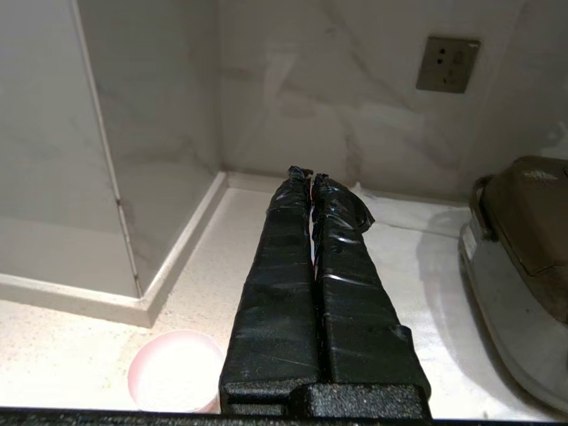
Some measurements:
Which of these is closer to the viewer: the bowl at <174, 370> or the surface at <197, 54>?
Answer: bowl at <174, 370>
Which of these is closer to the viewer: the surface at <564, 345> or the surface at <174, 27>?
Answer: surface at <564, 345>
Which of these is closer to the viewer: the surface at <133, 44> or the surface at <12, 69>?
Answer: surface at <12, 69>
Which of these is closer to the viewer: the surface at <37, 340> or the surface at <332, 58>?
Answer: surface at <37, 340>
